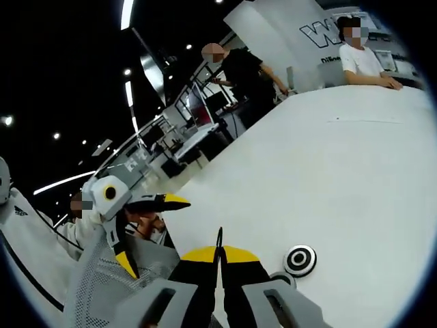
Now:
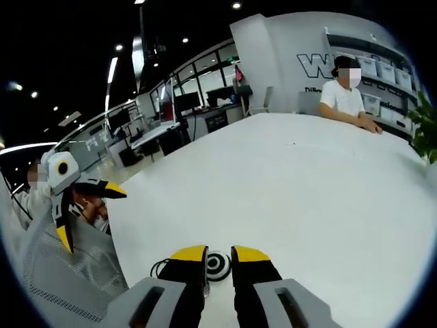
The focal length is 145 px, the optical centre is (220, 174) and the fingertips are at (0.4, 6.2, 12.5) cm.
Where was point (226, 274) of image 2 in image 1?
[311, 269]
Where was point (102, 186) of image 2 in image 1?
[160, 200]
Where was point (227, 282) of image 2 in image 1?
[310, 277]
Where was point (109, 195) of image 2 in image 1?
[170, 207]
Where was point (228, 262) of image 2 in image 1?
[313, 256]
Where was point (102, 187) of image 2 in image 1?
[161, 201]
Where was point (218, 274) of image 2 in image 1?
[304, 269]
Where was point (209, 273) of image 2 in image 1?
[295, 270]
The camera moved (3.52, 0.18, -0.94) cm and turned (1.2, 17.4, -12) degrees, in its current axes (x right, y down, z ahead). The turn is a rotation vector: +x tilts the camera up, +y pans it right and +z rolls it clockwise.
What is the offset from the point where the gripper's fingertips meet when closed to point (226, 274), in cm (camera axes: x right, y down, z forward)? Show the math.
Same point in image 1: (311, 269)
Lens distortion: too large to triangulate
Estimated depth ≈ 15.1 cm
Right of the camera ≈ 0.8 cm
Down from the camera ≈ 12.7 cm
Offset = (right, down, depth) − fingertips = (0.8, 12.7, 15.1) − (0.4, 6.2, 12.5) = (0.4, 6.5, 2.6) cm
Between the fingers? no
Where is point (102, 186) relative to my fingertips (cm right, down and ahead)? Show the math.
Same point in image 1: (160, 200)
Lens distortion: too large to triangulate
Estimated depth ≈ 19.8 cm
Right of the camera ≈ -21.3 cm
Down from the camera ≈ 2.3 cm
Offset = (right, down, depth) − fingertips = (-21.3, 2.3, 19.8) − (0.4, 6.2, 12.5) = (-21.7, -3.9, 7.3) cm
Between the fingers? no
